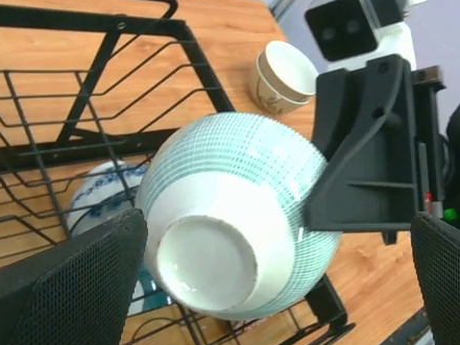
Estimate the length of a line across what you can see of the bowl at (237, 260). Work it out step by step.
Actual size ≈ 9.9 cm
Edges: (215, 115), (257, 317)
Size in pixels = sqrt((257 - 215)^2 + (317 - 115)^2) = 206 px
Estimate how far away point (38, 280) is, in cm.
8.5
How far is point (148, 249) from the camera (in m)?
0.21
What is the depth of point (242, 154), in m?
0.20
